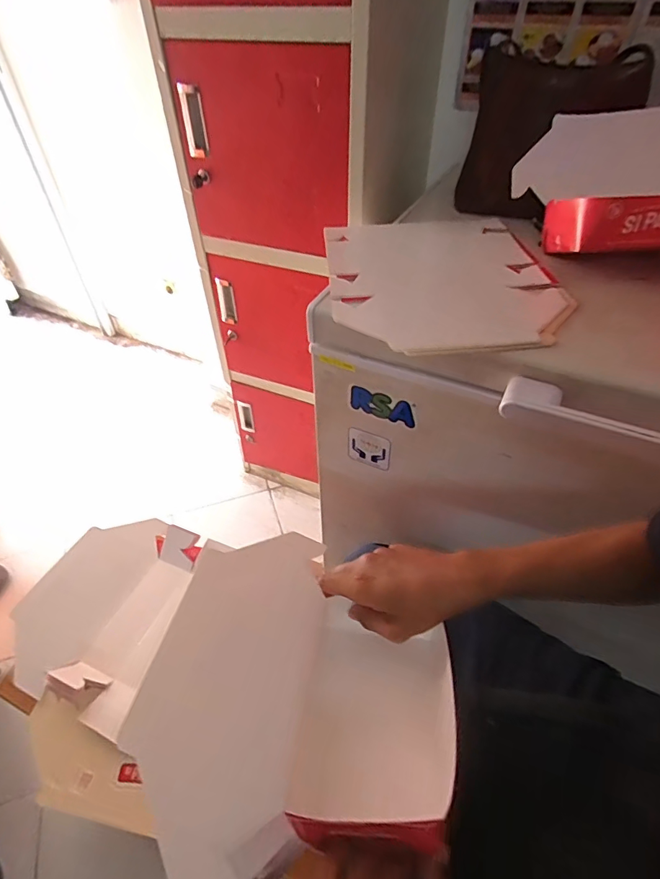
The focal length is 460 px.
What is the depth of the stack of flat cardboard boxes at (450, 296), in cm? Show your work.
Edges: (332, 317), (576, 304)
Real size ≈ 33.2 cm
Size in pixels = √((576 − 332)² + (317 − 304)²) = 244 px
Distance from the camera = focal length × real size / size in pixels = 460 × 33.2 / 244 = 62.6 cm
